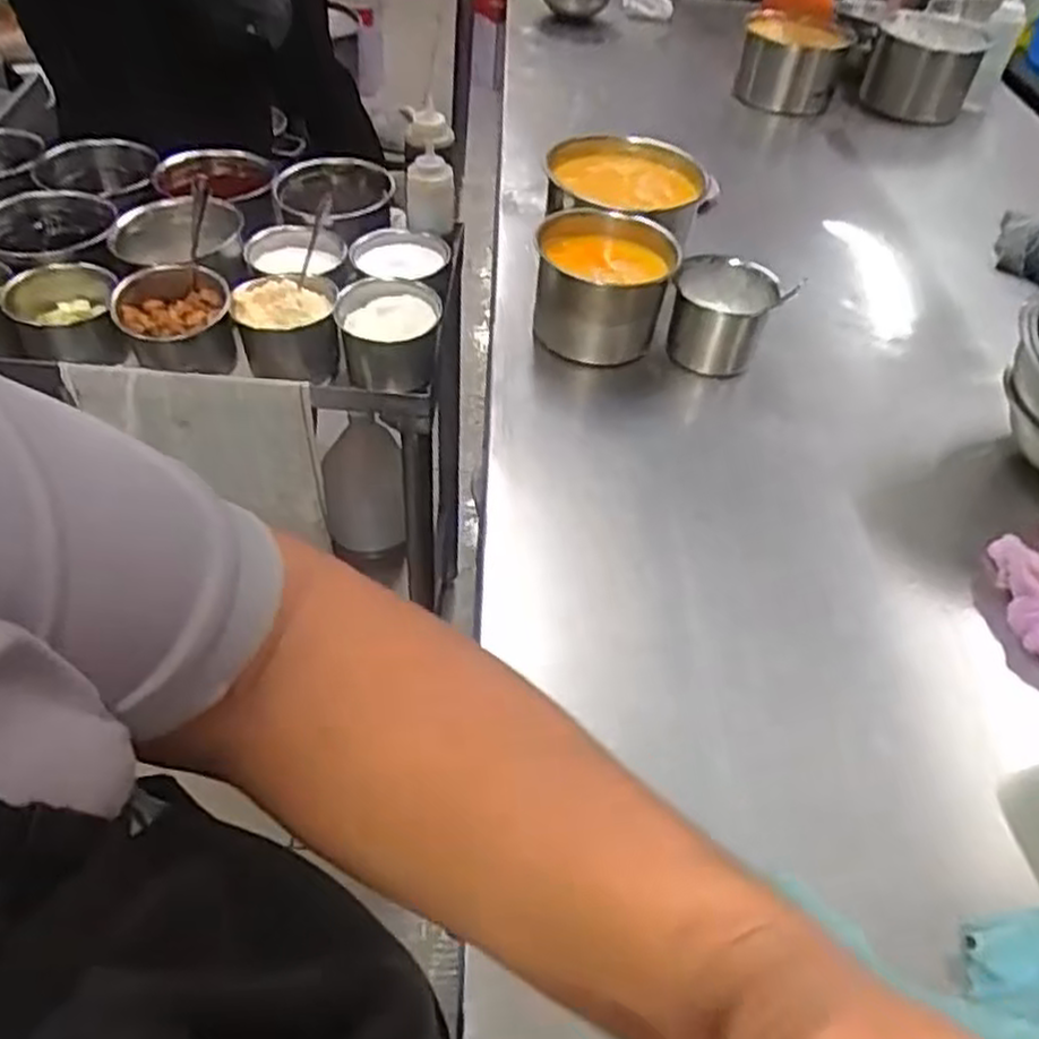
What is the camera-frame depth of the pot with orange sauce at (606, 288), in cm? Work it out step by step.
Edge pixels: (606, 210), (606, 367)
Real size parallel to the image plane ≈ 17.4 cm
Apparent size = 367 − 210 = 157 px
Focal length ≈ 860 px
Depth = focal length × real size ÷ apparent size = 860 × 17.4 ÷ 157 = 95.3 cm
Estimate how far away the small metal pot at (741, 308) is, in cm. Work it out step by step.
Edge pixels: (749, 260), (697, 375)
Real size parallel to the image plane ≈ 13.9 cm
Apparent size = √((749 − 697)² + (375 − 260)²) = 126 px
Depth = focal length × real size ÷ apparent size = 860 × 13.9 ÷ 126 = 94.9 cm
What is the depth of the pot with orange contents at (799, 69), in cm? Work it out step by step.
Edge pixels: (744, 24), (852, 44)
Real size parallel to the image plane ≈ 19.7 cm
Apparent size = √((852 − 744)² + (44 − 24)²) = 110 px
Depth = focal length × real size ÷ apparent size = 860 × 19.7 ÷ 110 = 154.0 cm
